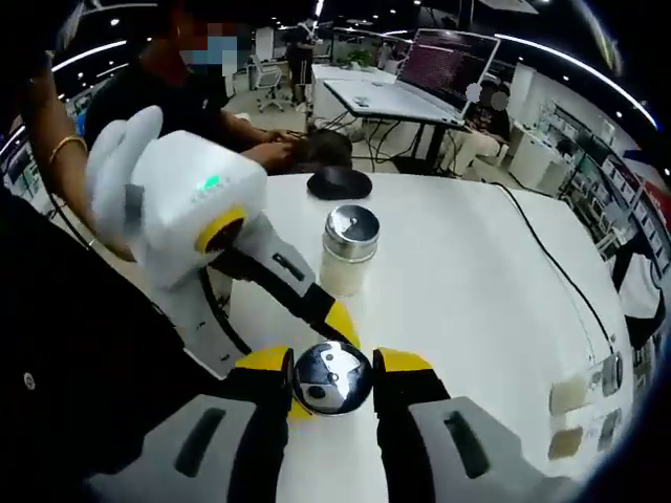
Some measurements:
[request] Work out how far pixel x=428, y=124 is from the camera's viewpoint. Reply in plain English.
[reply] Around 14.3 in.
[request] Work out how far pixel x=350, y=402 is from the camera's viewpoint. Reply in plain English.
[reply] Around 3.7 in.
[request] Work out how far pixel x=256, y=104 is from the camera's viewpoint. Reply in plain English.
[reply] Around 124.2 in.
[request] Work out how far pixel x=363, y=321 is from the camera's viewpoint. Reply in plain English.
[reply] Around 8.4 in.
